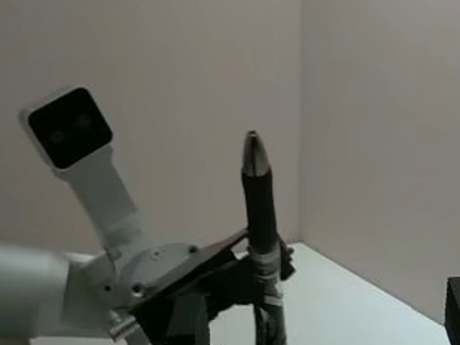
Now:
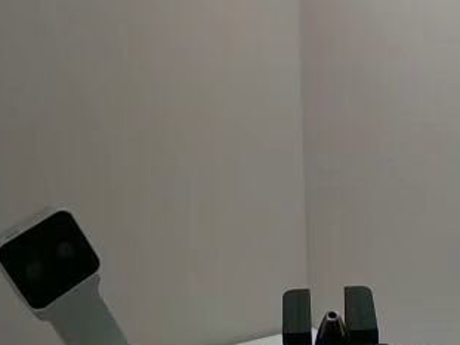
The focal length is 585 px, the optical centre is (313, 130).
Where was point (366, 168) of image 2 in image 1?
[354, 89]
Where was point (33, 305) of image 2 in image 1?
[57, 165]
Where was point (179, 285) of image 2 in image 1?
[177, 194]
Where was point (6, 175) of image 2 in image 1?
[15, 84]
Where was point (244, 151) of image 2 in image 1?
[240, 72]
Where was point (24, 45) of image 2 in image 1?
out of view
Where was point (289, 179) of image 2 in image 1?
[282, 101]
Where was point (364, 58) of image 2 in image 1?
out of view
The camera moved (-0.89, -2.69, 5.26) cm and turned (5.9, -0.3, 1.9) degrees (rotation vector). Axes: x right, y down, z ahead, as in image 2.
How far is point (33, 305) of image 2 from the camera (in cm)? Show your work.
Same point in image 1: (57, 165)
Lens distortion: small
With the camera's turn undone = (57, 165) rotated by (-5.9, 0.3, -1.9) degrees = (60, 234)
Parallax in y = 234 − 305 = -71 px
Pixels from centre = 234 − 130 = 104 px
Depth = (focal length × move down − pixels from centre × move ahead) / parallax = (585 × (-2.69) − 104 × 5.26) / (-71) = (-1573.65 − 547.04) / (-71) = -2120.69 / (-71) = 29.9 cm
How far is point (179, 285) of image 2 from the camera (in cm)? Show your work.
Same point in image 1: (177, 194)
Lens distortion: small
With the camera's turn undone = (177, 194) rotated by (-5.9, 0.3, -1.9) degrees = (181, 260)
Parallax in y = 260 − 285 = -25 px
Pixels from centre = 260 − 130 = 130 px
Depth = (focal length × move down − pixels from centre × move ahead) / parallax = (585 × (-2.69) − 130 × 5.26) / (-25) = (-1573.65 − 683.8) / (-25) = -2257.45 / (-25) = 90.3 cm
